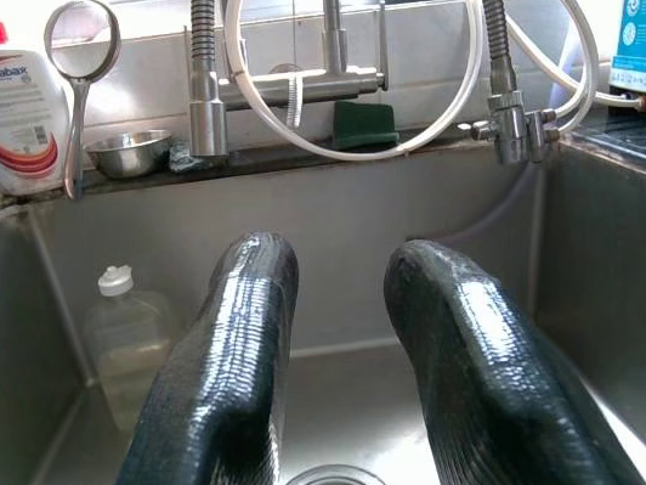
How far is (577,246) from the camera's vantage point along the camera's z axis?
17.64 inches

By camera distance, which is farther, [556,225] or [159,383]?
[556,225]

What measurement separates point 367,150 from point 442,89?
0.383 feet

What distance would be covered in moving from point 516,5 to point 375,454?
0.443 meters

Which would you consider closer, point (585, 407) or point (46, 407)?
point (585, 407)

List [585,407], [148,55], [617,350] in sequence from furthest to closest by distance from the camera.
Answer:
[148,55] → [617,350] → [585,407]

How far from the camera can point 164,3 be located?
0.528 m

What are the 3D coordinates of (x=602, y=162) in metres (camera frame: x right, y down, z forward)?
(0.226, -0.065, 0.398)

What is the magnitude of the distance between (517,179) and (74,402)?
1.655 feet

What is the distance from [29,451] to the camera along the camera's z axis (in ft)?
1.377

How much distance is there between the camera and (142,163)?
460 millimetres

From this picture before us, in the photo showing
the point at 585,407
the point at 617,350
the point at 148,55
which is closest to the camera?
the point at 585,407

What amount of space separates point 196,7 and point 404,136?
26.6cm

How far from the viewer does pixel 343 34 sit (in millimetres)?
445

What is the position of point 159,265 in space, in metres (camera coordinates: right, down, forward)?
(-0.167, 0.023, 0.497)

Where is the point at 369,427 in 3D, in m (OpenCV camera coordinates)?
(0.043, 0.172, 0.462)

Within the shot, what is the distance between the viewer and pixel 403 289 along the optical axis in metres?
0.095

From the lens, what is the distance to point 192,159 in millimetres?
455

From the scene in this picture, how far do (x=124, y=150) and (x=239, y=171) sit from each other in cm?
11.0

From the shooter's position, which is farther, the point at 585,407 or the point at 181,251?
the point at 181,251

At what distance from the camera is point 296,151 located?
474 mm

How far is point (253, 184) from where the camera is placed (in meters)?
0.470

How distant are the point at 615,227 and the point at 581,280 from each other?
0.235ft
